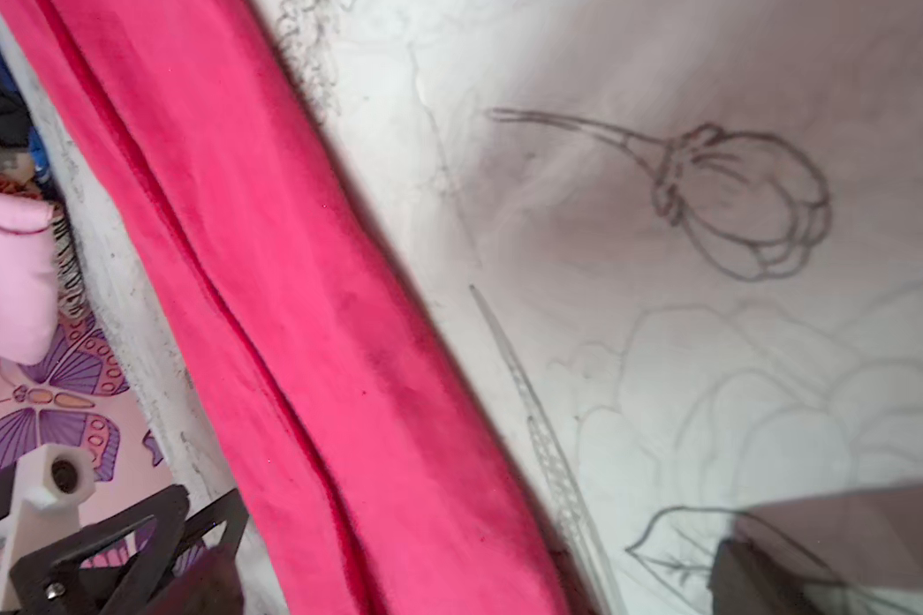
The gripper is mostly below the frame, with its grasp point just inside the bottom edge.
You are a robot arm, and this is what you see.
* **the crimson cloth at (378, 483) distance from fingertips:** 9.0 cm.
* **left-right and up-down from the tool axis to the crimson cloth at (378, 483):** 3.1 cm to the left, 5.1 cm down.
